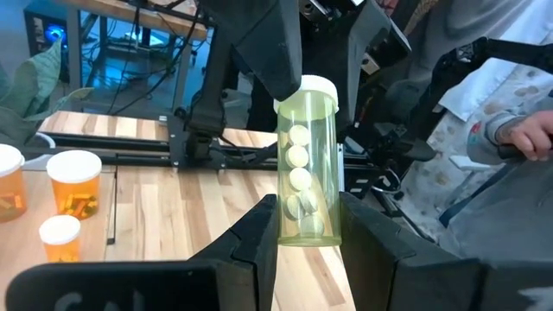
Question: A robot ignoring depth compares the image sizes of the white cap at pixel x=60, y=228 and the pale greenish medicine bottle at pixel x=308, y=148. Would it overestimate or underestimate the true size of the pale greenish medicine bottle at pixel x=308, y=148 relative to the white cap at pixel x=60, y=228?
Answer: overestimate

Question: Which side of the white cap at pixel x=60, y=228 do I nudge, left or right, so it ends up farther from the middle of the image?
Answer: right

Question: Moving at the same steady speed straight from the camera, which could the gripper reach first, the white cap at pixel x=60, y=228 or the pale greenish medicine bottle at pixel x=308, y=148?
Answer: the pale greenish medicine bottle

Question: Moving the white cap at pixel x=60, y=228 the greatest distance sideways to touch a side border, which border, right or left, would it touch?
Answer: right

